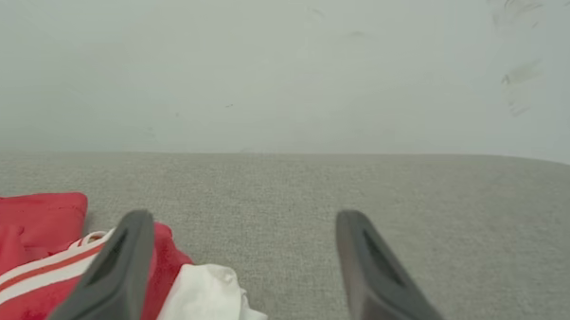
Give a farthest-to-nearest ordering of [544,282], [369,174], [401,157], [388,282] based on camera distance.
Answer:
[401,157], [369,174], [544,282], [388,282]

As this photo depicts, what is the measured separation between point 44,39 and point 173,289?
48.0cm

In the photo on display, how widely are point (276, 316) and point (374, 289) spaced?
17.3 cm

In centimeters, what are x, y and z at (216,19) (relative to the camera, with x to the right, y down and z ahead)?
(-8.4, -17.1, 57.0)

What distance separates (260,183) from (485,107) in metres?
0.39

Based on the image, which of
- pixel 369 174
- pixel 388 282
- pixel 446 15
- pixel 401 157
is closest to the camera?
pixel 388 282

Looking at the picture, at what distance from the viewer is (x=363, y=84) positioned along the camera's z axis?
615mm

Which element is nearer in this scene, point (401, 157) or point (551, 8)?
point (401, 157)

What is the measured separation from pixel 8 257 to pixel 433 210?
0.28 meters

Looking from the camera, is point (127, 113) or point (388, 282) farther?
point (127, 113)

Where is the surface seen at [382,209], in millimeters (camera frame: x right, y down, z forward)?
(72, 37, 347)

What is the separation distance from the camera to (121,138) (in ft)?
2.07

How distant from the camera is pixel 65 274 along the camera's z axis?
0.595ft

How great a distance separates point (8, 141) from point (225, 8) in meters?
0.36

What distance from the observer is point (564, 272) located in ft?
0.97

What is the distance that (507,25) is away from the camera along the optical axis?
0.59 metres

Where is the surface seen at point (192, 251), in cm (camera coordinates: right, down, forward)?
(-5.9, 5.8, 28.7)

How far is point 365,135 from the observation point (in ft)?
2.12

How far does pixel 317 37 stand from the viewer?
58.6cm

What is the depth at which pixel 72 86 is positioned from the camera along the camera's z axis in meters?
0.60

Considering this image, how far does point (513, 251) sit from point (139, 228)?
0.932 feet

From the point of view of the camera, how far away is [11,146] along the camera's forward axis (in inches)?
24.70
